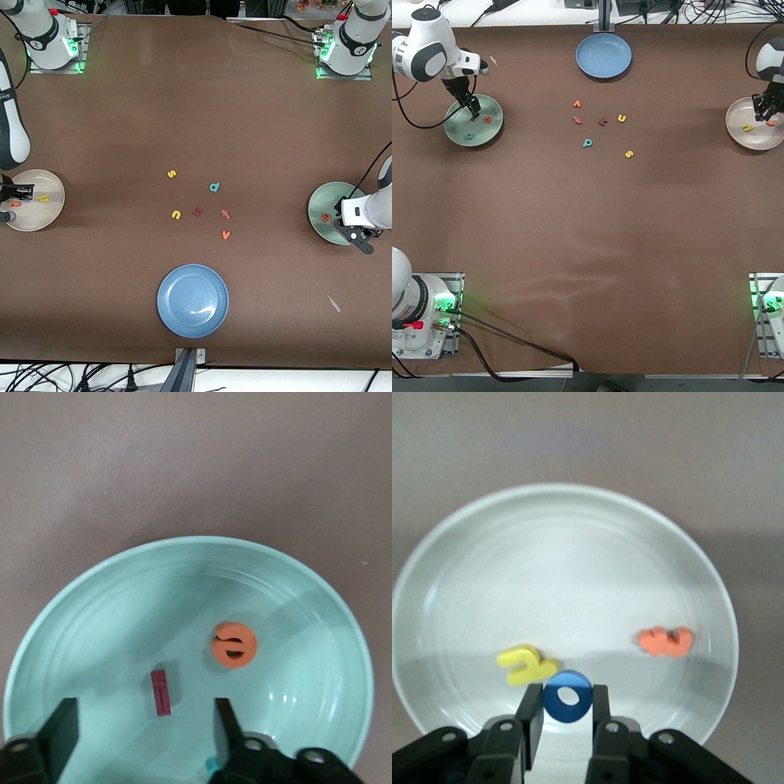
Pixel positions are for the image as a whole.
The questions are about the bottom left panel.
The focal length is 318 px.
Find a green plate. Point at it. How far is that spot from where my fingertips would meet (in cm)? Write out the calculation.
Where the fingertips would meet: at (145, 711), depth ≈ 16.4 cm
Green plate: at (106, 613), depth ≈ 16.7 cm
Ahead = object depth - fingertip depth = 16.7 - 16.4 = 0.3 cm
Right of the fingertips ≈ -2.1 cm
Down from the fingertips ≈ -5.1 cm
Distance = √(ahead² + right² + down²) = √(0.3² + (-2.1)² + (-5.1)²) = 5.5 cm
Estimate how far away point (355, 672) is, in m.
0.17
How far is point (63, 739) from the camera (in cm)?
13.5
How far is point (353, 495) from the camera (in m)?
0.18
